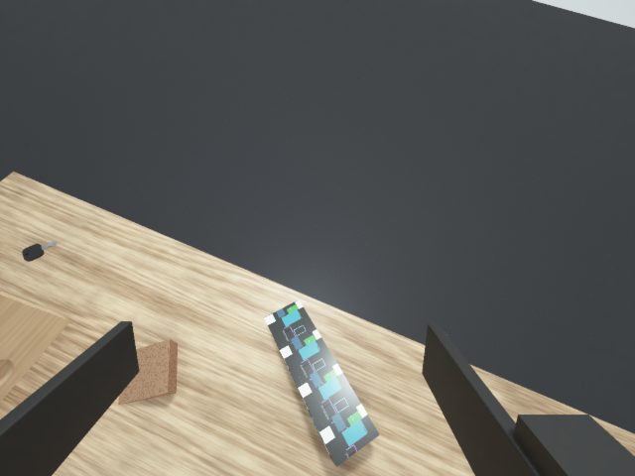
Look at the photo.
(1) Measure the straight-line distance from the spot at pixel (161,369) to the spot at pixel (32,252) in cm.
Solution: 31.0 centimeters
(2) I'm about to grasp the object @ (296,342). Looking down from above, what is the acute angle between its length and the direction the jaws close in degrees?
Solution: 60°
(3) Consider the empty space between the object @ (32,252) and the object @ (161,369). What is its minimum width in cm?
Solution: 22.6 centimeters
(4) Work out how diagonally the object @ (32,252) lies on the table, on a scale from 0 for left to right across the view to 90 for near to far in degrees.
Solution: 36°
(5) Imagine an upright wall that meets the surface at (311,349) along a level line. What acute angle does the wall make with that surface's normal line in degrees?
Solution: 13°
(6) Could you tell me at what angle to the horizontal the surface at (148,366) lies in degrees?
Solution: 24°
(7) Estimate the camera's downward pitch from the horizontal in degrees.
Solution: 61°
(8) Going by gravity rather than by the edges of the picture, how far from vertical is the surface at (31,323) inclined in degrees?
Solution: 0°
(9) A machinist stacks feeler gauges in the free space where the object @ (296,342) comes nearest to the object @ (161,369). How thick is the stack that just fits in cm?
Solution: 12.9 centimeters
